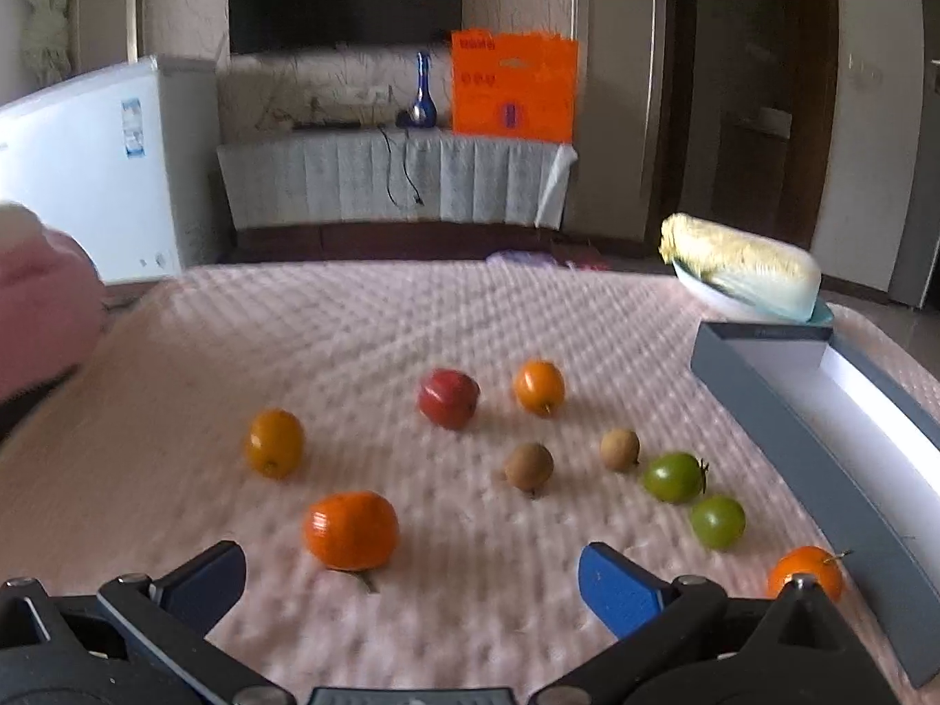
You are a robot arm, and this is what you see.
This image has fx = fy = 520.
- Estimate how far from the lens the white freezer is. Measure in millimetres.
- About 1299 mm
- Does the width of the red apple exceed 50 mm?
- No
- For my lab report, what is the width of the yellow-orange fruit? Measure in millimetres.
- About 31 mm
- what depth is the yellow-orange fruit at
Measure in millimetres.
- About 258 mm
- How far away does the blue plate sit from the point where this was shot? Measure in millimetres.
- About 440 mm
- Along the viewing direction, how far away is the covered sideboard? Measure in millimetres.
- About 1594 mm
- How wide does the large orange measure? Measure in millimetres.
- About 41 mm
